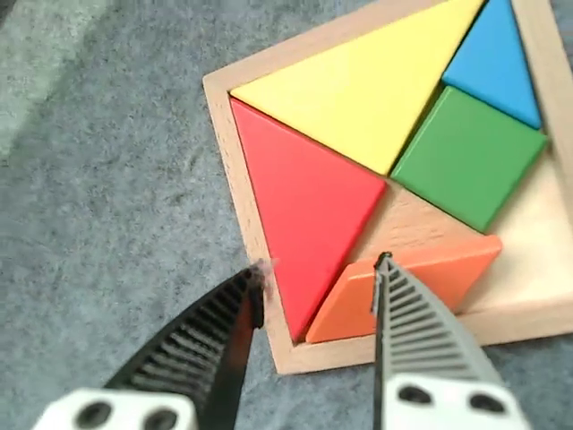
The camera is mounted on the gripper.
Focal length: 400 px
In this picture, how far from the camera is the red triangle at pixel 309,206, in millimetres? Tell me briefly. It's roughly 151 millimetres from the lens.
